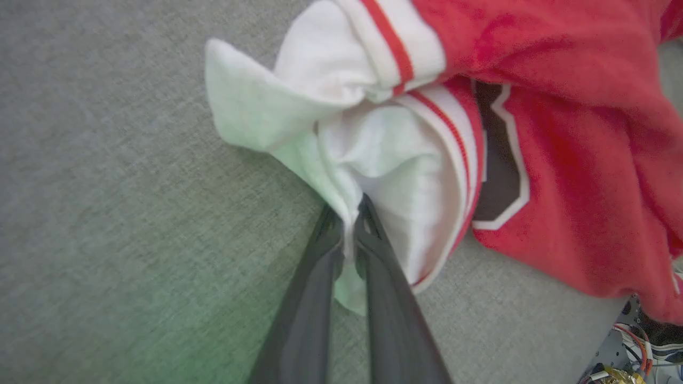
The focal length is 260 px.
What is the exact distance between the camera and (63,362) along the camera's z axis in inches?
2.59

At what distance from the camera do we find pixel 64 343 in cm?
6.6

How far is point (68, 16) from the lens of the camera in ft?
0.242
